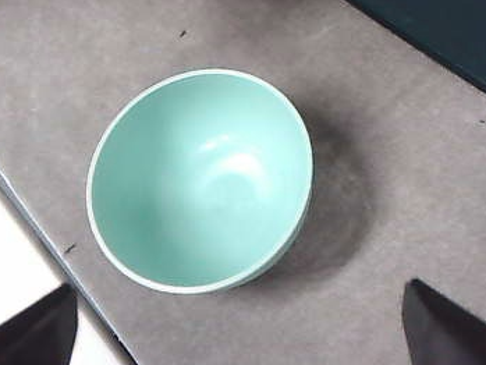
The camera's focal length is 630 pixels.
Input: What's the along-axis gap between the gripper tips and the teal bowl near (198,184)?
Output: 233 mm.
Input: Measure the sideways offset of the teal bowl from the jaws.
Output: 25 mm left.
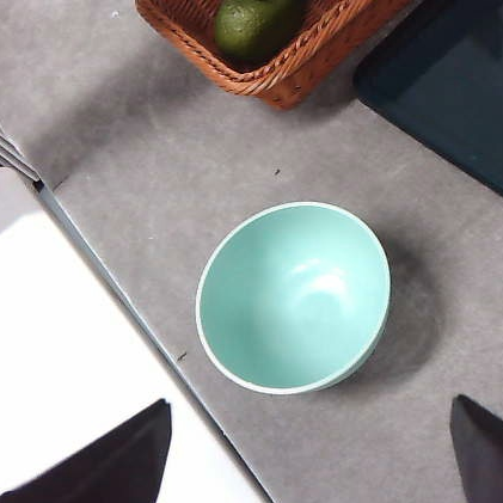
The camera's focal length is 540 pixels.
Input: What's the along-axis gap between the gripper tips and the teal bowl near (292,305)?
Output: 233 mm.
Input: Measure the sideways offset of the teal bowl from the jaws.
Output: 13 mm left.
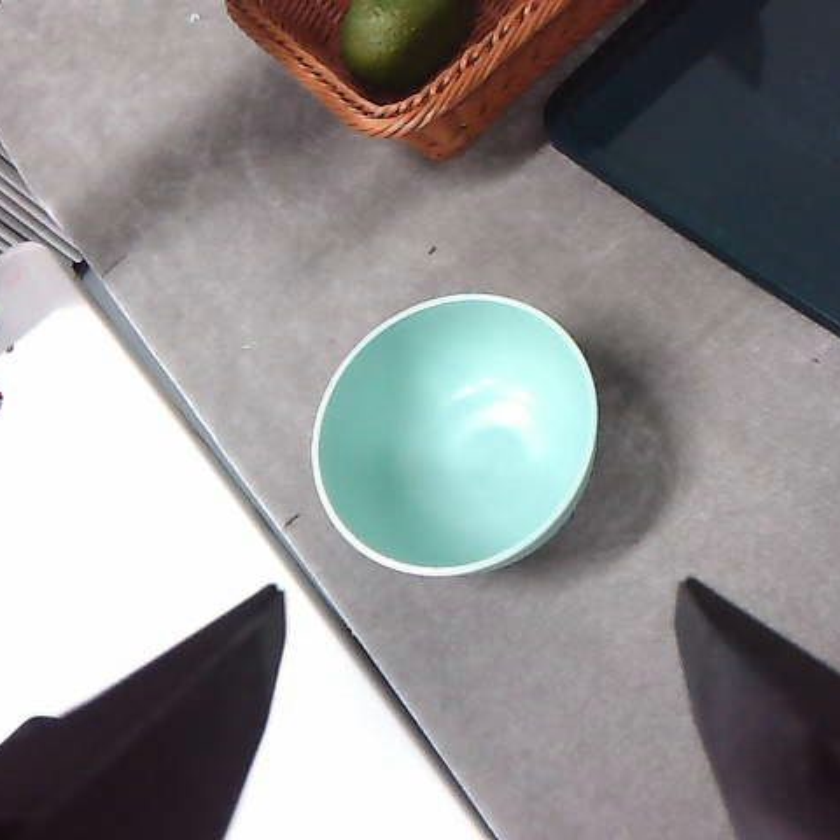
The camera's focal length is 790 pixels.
Input: What's the along-axis gap between the gripper tips and the teal bowl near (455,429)?
Output: 237 mm.
Input: Measure the sideways offset of the teal bowl from the jaws.
Output: 11 mm left.
